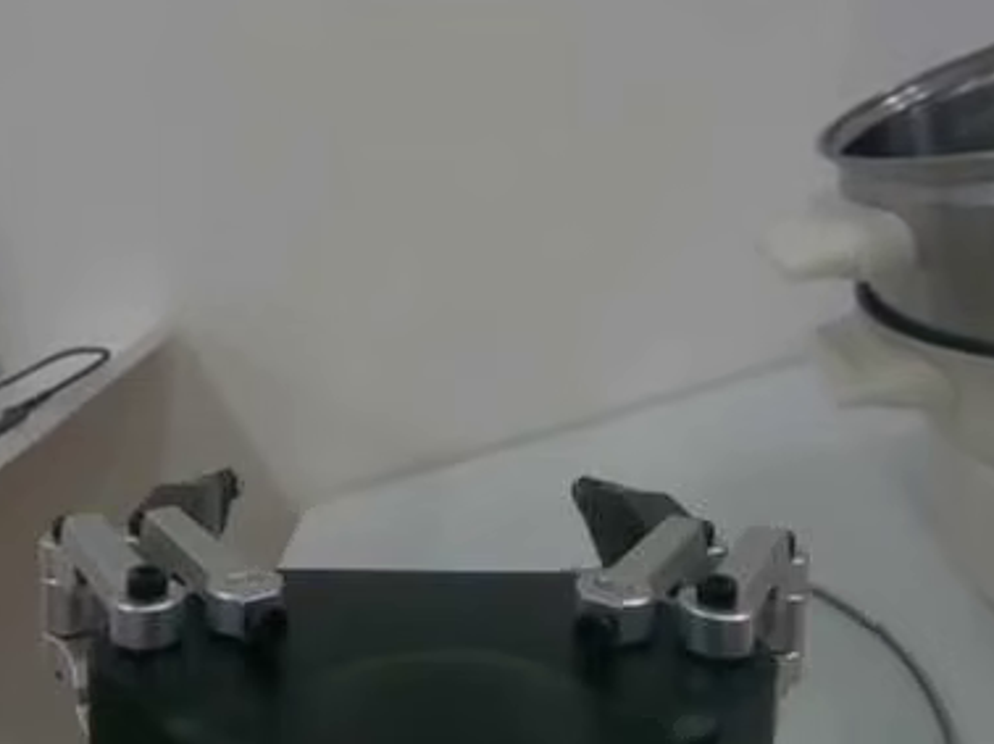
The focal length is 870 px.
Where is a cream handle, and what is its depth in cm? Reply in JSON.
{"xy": [876, 372], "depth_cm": 35.8}
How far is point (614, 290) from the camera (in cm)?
69.7
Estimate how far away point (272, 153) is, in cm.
72.7
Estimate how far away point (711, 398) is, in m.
0.680
